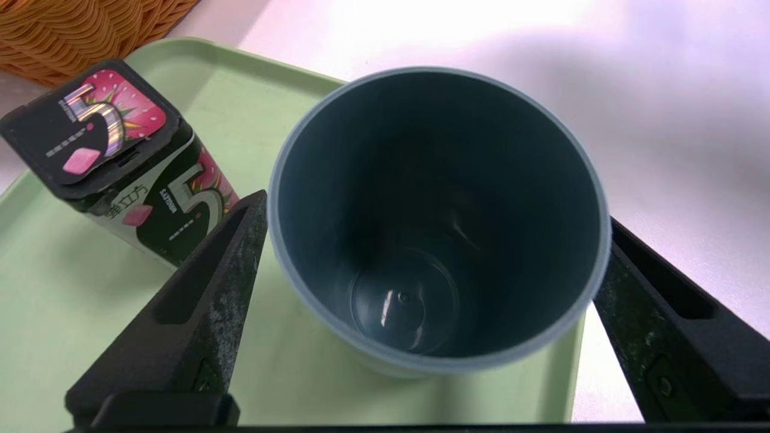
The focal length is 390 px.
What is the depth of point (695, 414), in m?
0.07
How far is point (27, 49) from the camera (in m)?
0.18
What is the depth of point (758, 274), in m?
0.19
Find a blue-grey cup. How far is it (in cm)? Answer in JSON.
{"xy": [439, 222], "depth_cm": 14.5}
